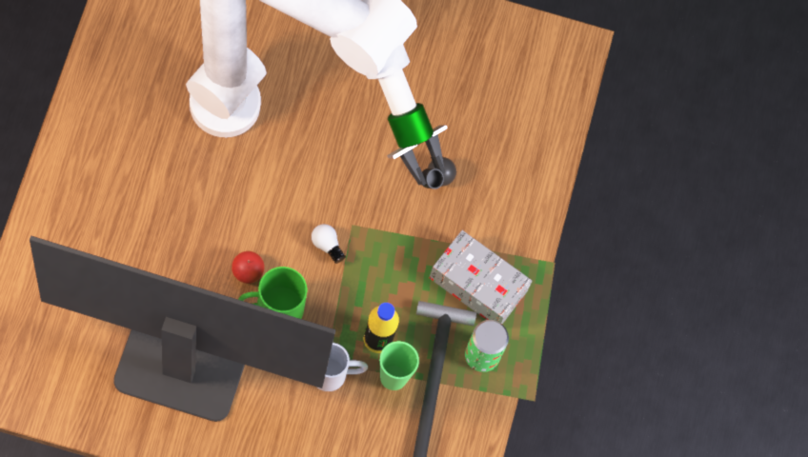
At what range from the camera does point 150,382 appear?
396.0 cm

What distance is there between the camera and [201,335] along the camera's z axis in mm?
3770

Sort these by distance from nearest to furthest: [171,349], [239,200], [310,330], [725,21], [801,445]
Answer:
[310,330]
[171,349]
[239,200]
[801,445]
[725,21]

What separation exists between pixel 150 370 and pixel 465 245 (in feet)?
2.066

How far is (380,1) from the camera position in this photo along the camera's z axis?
3690 mm

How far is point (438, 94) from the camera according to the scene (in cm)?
422.7

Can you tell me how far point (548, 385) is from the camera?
495.1 cm

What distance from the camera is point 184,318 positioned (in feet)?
12.166

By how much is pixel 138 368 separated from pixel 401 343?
48.6cm

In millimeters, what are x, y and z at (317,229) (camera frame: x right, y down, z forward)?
(-162, 3, 4060)

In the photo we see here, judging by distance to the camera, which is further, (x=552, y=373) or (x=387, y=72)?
(x=552, y=373)

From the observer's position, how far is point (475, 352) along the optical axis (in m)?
3.954

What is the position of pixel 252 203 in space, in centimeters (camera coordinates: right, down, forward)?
(-28.7, -4.8, 411.1)

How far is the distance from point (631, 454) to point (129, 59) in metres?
1.526

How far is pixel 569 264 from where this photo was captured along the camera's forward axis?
5.059 meters

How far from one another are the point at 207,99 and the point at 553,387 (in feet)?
4.278

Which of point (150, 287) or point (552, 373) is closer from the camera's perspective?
point (150, 287)
